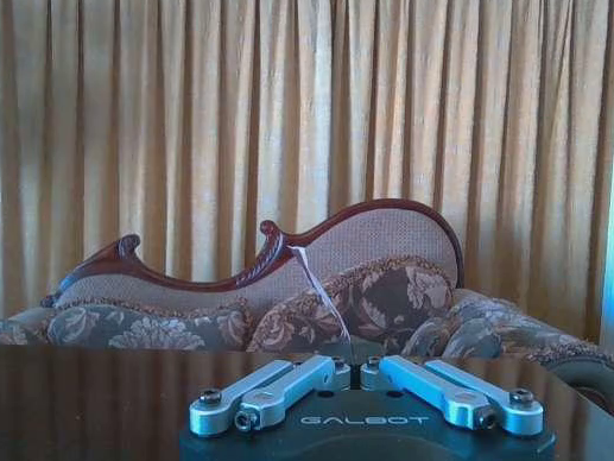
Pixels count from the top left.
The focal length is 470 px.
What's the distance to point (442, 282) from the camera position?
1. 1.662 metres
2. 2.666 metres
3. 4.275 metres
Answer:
1.
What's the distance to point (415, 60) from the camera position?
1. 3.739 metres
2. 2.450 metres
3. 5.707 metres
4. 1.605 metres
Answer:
2.
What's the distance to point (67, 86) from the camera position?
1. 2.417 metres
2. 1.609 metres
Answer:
1.
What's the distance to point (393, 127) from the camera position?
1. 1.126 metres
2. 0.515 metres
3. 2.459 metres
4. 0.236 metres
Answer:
3.
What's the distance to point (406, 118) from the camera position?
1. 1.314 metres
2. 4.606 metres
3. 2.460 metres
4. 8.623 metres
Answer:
3.
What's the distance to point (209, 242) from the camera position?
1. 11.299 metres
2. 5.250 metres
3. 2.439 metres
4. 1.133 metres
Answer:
3.
